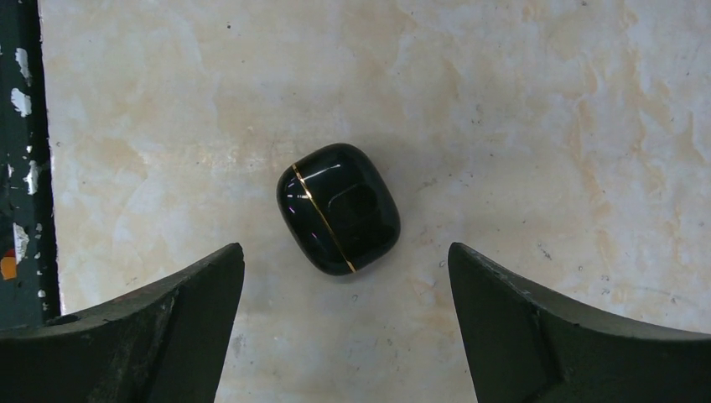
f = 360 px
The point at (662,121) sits 18.0 centimeters from the camera.
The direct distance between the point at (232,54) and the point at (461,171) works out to 11.8 centimeters.
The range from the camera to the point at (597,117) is 17.7 centimeters.
